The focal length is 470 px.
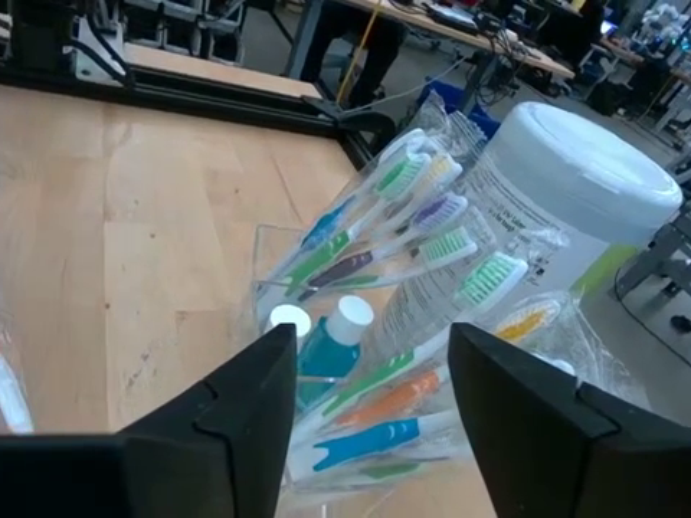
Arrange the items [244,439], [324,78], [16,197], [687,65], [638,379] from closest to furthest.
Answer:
1. [244,439]
2. [16,197]
3. [638,379]
4. [324,78]
5. [687,65]

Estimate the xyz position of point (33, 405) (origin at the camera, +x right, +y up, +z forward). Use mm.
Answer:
(-177, -83, 254)

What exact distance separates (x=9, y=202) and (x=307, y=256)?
10.06 inches

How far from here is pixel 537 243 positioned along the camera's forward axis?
25.5cm

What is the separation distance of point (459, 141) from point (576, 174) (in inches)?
2.33

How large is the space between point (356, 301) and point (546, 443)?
0.207m

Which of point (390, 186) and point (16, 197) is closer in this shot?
point (390, 186)

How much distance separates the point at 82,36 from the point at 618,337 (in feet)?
7.804

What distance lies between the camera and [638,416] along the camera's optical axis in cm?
6.4

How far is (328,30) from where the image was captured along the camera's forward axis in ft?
8.169

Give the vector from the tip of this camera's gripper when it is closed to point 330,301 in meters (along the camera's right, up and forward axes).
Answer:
(-0.017, -0.008, 0.195)

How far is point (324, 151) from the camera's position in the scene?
622mm

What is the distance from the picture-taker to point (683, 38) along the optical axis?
468.7 cm

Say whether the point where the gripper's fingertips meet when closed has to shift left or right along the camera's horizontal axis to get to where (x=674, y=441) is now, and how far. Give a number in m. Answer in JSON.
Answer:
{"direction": "right", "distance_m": 0.034}

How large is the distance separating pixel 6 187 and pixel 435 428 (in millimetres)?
381

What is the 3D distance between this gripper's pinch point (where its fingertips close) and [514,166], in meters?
0.173

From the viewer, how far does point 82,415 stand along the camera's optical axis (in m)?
0.260

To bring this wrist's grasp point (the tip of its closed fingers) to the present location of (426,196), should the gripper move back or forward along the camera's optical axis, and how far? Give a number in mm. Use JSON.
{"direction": "forward", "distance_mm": 138}

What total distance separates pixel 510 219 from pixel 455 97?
10.736ft

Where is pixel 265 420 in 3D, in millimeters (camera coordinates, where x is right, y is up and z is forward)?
(-13, -26, 73)

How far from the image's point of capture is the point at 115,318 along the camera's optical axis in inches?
12.39

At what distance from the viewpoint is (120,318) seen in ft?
1.036

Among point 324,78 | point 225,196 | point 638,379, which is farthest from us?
point 324,78

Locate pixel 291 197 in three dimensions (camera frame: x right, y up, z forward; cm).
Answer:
(-6.0, 6.7, 51.1)

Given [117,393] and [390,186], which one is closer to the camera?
[390,186]

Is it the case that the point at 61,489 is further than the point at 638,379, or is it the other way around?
the point at 638,379

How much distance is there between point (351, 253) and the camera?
0.908 ft
